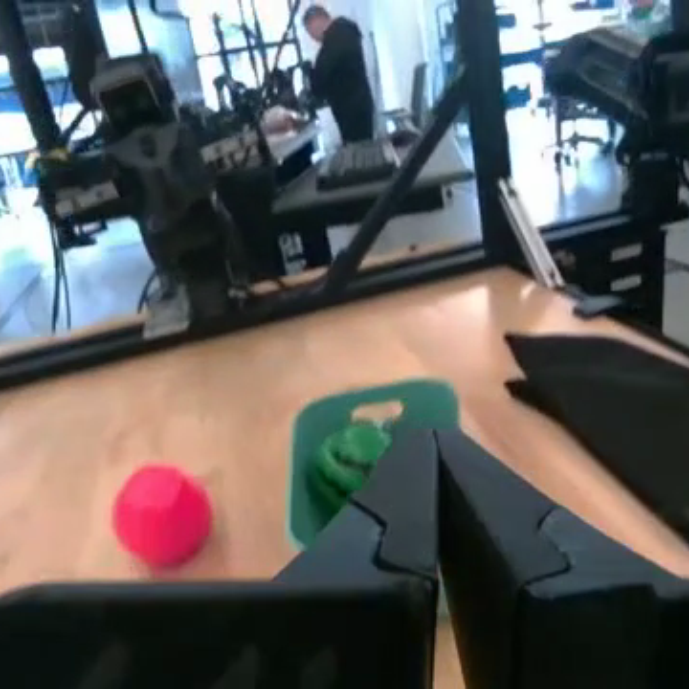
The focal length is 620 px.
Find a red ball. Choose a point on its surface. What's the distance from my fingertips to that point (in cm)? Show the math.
Where the fingertips would meet: pixel (439, 458), depth ≈ 11.0 cm
Red ball: pixel (161, 506), depth ≈ 35.2 cm
Forward = object depth − fingertip depth = 35.2 − 11.0 = 24.2 cm
Right of the fingertips ≈ -13.5 cm
Down from the fingertips ≈ 7.0 cm
Total distance = √(forward² + right² + down²) = √(24.2² + (-13.5)² + 7.0²) = 28.6 cm
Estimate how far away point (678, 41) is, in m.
0.720
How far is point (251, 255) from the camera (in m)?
1.087
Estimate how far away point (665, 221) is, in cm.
83.9
